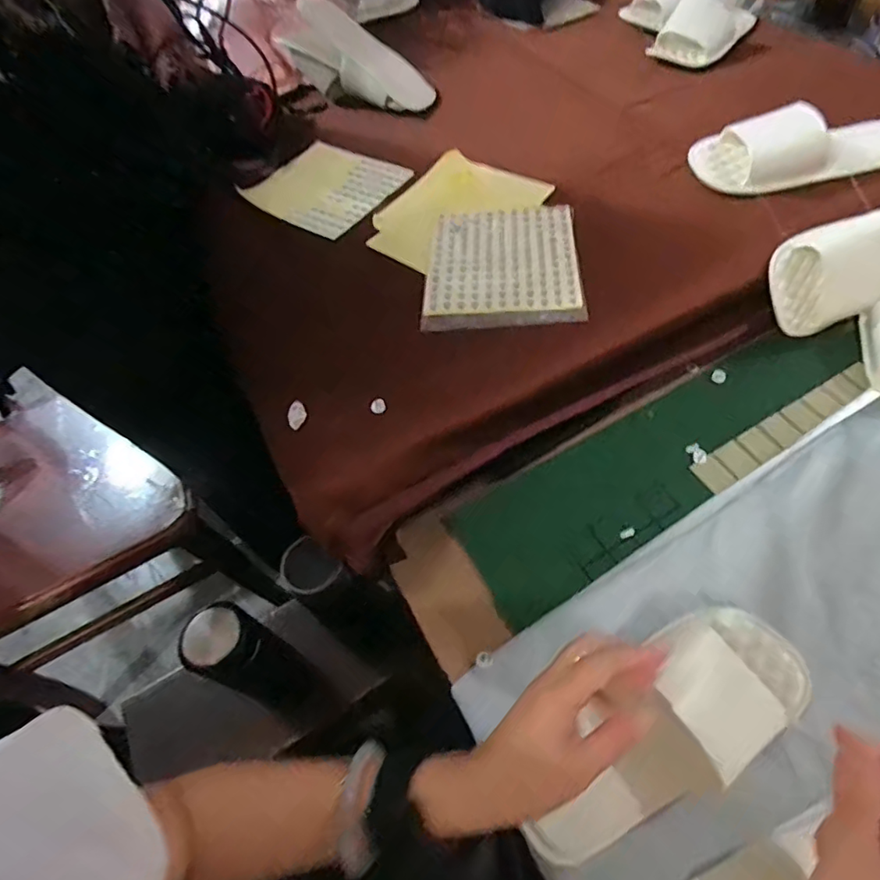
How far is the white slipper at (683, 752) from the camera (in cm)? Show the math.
Opposite edges: (542, 859), (776, 630)
Real size across the line of sight ≈ 23.5 cm
Apparent size = √((776 - 542)² + (859 - 630)²) = 327 px
Focal length ≈ 550 px
Distance from the camera = focal length × real size / apparent size = 550 × 23.5 / 327 = 39.5 cm
